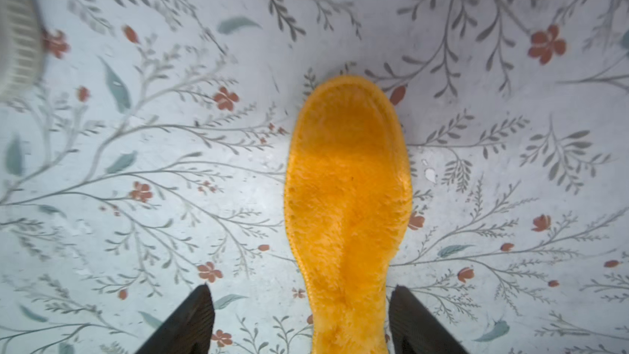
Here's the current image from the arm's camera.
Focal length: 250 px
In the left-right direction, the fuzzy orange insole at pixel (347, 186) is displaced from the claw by 27 mm right.
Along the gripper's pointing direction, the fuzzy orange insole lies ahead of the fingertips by 67 mm.
